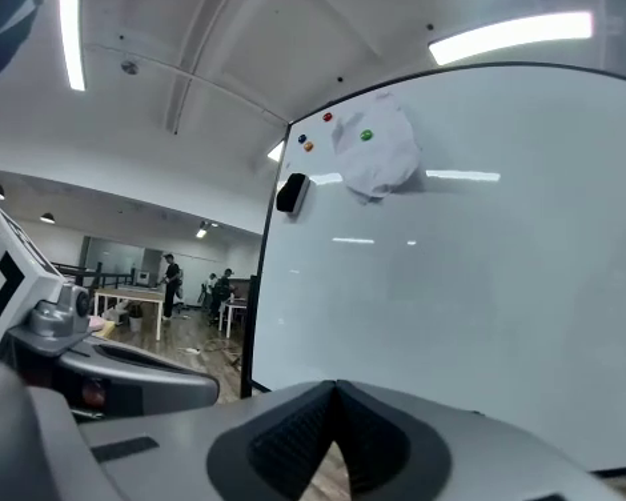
Does the surface at (307, 247) sit beyond the 40 inches mark from the camera? Reply YES or NO.

NO

Estimate depth: the surface at (203, 168). (Unit: inches) Leave out the unit.

123.0

Compare the depth of the surface at (365, 116) and the surface at (179, 159). Which is farther?

surface at (179, 159)

Which sits closer to the camera, the surface at (271, 415) or the surface at (313, 323), in this frame?

surface at (271, 415)

